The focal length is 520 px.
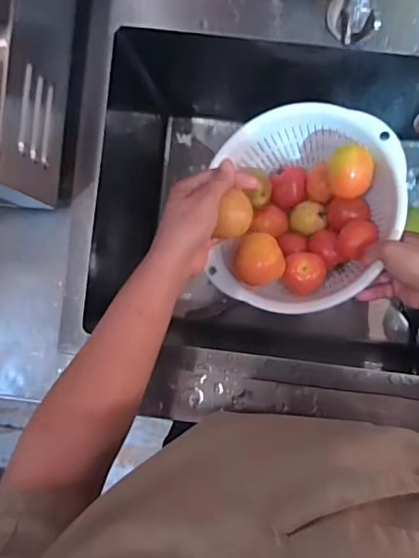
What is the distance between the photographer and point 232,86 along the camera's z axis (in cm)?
78.0

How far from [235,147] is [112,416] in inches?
14.58

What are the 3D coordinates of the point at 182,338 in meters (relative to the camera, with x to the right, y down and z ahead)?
(-0.035, 0.083, 0.718)

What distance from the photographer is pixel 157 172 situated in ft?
2.33

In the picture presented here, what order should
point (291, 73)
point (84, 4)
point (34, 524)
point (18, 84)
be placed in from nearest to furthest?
1. point (34, 524)
2. point (18, 84)
3. point (84, 4)
4. point (291, 73)

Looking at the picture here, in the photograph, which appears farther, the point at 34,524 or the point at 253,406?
the point at 253,406

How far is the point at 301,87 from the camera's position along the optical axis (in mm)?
761

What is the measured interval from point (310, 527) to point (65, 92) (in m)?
0.44

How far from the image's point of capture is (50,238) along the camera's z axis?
54.1 centimetres

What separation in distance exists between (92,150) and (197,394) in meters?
0.26

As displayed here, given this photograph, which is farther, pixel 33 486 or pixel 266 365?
pixel 266 365

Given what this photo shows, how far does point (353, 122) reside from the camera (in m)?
0.57

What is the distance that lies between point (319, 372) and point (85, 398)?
0.735ft

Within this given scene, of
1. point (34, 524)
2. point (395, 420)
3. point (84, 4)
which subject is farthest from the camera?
point (84, 4)

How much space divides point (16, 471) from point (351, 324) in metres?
0.54

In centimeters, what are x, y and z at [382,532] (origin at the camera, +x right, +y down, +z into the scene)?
(7.3, 10.7, 20.7)

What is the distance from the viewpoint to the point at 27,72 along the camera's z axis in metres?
0.44

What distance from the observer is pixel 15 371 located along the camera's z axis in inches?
21.17

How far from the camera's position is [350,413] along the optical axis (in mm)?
479

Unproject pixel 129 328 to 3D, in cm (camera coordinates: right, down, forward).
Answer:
(-6.1, 3.9, 40.4)

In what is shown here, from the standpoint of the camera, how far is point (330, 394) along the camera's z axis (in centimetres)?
48.3

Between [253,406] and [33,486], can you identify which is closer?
[33,486]

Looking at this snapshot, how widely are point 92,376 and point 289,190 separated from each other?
356mm
